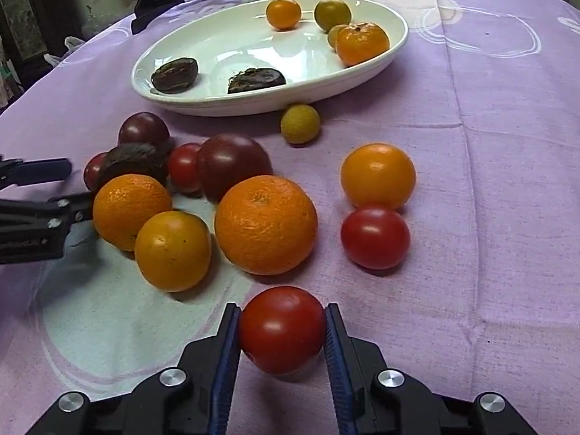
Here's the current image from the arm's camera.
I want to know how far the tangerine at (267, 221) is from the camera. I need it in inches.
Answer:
Its depth is about 5.4 in.
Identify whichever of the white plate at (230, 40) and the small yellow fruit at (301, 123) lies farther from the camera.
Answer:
The white plate is more distant.
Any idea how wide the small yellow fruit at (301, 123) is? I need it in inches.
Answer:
Roughly 1.0 in.
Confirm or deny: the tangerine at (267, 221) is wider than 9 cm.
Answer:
No.
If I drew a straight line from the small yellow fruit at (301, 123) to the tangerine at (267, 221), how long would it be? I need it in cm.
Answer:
Somewhere around 9.2 cm.
